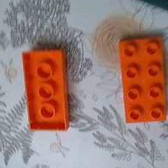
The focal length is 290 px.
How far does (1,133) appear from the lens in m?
0.26

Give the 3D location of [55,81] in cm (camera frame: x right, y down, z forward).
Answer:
(-2.2, -0.2, 22.9)

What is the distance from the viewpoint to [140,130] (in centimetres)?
23.3

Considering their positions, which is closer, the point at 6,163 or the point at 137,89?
the point at 137,89

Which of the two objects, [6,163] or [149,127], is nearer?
[149,127]

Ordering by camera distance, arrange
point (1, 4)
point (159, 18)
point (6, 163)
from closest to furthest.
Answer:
point (159, 18) < point (1, 4) < point (6, 163)

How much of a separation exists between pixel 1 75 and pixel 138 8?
0.406 feet

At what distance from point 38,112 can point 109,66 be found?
2.68 inches

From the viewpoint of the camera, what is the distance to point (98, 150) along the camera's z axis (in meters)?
0.24

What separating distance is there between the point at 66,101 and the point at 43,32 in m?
0.06

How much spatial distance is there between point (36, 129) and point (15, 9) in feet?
0.31

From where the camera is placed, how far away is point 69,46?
23.2cm

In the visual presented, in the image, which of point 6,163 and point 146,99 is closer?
point 146,99

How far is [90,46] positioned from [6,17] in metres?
0.07

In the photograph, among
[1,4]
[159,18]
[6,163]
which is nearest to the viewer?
[159,18]

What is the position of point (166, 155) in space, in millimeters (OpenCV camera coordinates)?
(69, 60, 233)

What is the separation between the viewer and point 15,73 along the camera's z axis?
24.5 cm

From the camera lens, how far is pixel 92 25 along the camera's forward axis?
0.23m

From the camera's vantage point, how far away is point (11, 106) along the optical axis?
25.1cm

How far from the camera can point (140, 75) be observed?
21.6 cm

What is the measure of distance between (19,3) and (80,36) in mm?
54

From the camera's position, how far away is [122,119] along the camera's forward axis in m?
0.23

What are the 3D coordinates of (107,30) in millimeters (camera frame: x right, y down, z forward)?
(18, -41, 224)
